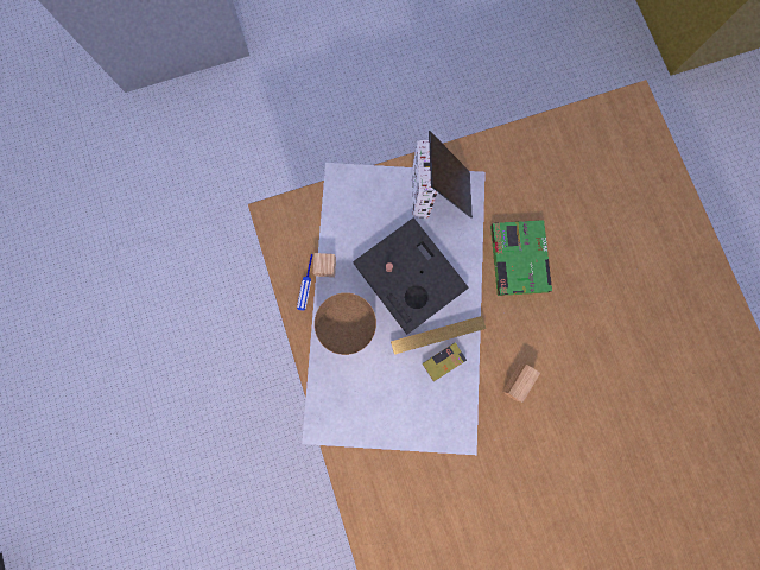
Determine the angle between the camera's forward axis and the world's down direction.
Roughly 9 degrees
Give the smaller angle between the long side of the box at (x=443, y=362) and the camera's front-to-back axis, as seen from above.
Roughly 57 degrees
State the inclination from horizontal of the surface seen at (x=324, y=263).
Roughly 0 degrees
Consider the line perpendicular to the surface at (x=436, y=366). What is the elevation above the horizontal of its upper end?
Roughly 89 degrees
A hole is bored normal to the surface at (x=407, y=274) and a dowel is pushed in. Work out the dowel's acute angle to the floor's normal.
Roughly 0 degrees
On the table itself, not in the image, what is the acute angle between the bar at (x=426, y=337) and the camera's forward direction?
Roughly 74 degrees
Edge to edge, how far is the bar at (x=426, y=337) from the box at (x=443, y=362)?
Roughly 0.011 m
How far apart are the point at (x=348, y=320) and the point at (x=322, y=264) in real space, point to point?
Roughly 0.143 m
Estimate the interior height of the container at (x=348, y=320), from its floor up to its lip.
Roughly 0.081 m
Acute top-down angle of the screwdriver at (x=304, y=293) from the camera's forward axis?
Roughly 9 degrees
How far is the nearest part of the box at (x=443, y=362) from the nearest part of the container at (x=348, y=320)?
Roughly 0.128 m
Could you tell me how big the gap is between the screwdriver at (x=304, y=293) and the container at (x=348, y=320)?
Roughly 0.043 m
